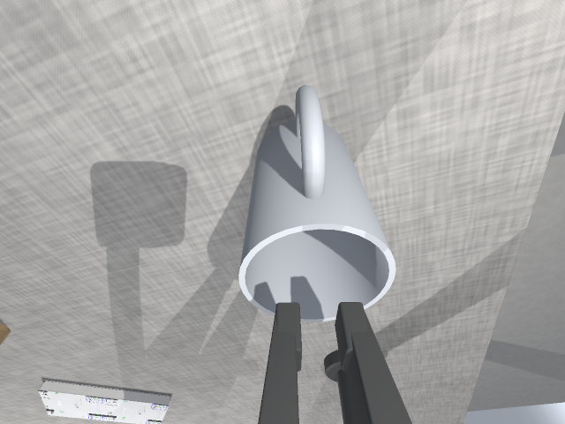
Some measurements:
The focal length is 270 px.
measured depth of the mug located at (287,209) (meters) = 0.120
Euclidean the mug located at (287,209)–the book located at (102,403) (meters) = 0.650
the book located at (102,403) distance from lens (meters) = 0.526
